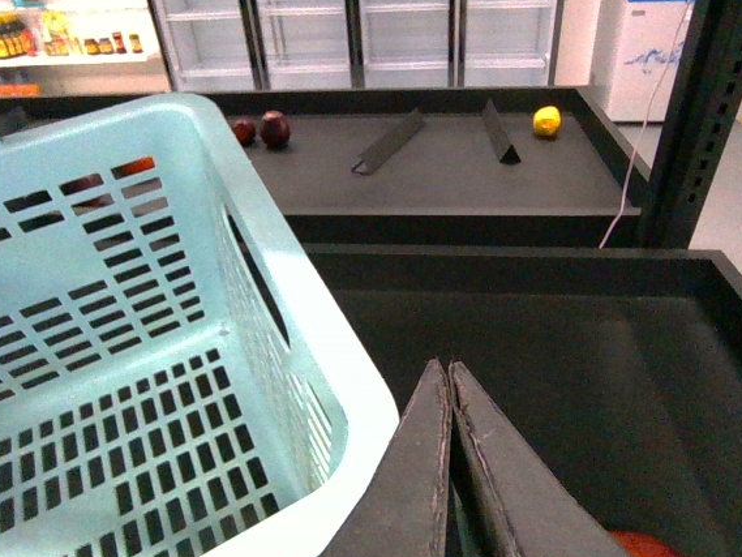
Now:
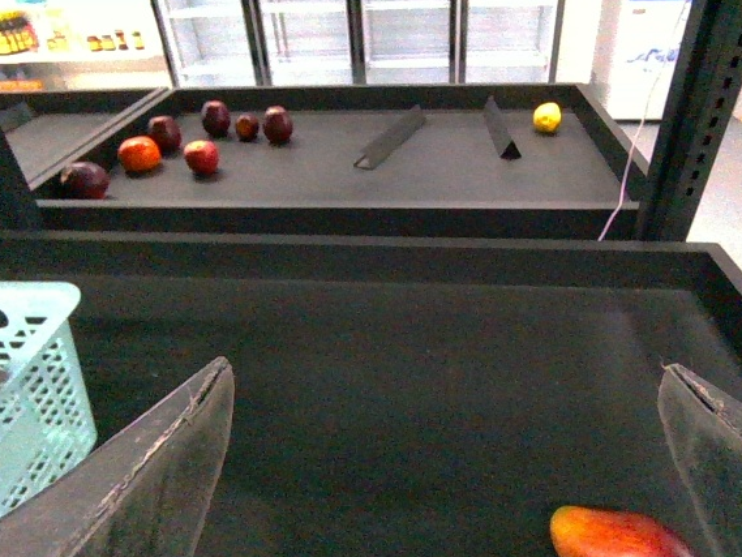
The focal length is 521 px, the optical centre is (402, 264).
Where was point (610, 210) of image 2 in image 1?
[612, 217]
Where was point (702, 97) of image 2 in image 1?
[705, 103]
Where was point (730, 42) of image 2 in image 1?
[733, 47]
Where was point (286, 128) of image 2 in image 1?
[283, 133]
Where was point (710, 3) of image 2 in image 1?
[712, 7]
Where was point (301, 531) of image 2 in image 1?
hidden
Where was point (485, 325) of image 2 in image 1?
[485, 335]
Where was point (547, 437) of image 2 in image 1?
[548, 453]
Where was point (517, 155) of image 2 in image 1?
[516, 160]
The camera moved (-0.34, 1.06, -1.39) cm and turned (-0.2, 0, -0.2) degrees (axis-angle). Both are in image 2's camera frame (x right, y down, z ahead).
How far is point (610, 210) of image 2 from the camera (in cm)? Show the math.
Same point in image 1: (612, 217)
Lens distortion: small
Without the rotation = (612, 217) rotated by (0.2, 0, 0.2) degrees = (612, 216)
Disparity in y = 216 - 210 = 6 px, too small to triangulate
Estimated depth ≈ 85.3 cm
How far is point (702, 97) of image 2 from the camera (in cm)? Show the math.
Same point in image 1: (705, 103)
Lens distortion: small
Without the rotation = (705, 103) rotated by (0.2, 0, 0.2) degrees = (706, 102)
Disparity in y = 102 - 97 = 5 px, too small to triangulate
Estimated depth ≈ 68.2 cm
